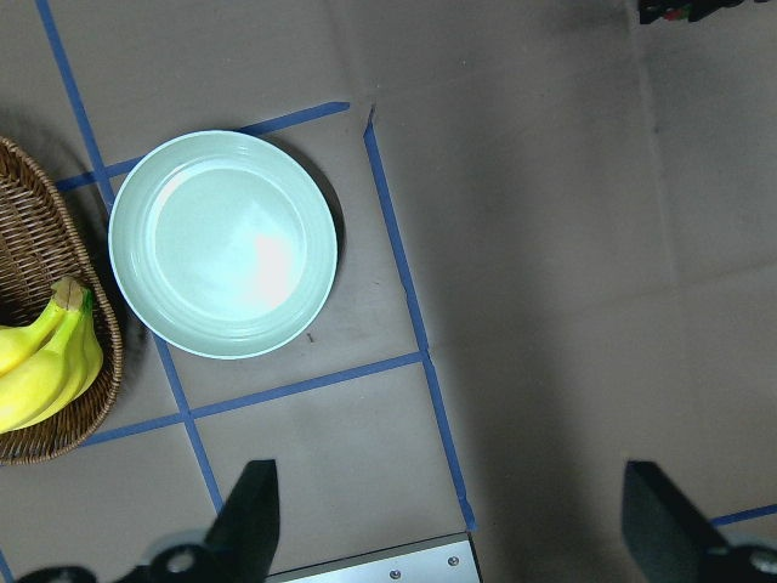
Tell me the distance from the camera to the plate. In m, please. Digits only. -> 0.503
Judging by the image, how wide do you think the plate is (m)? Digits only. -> 0.196
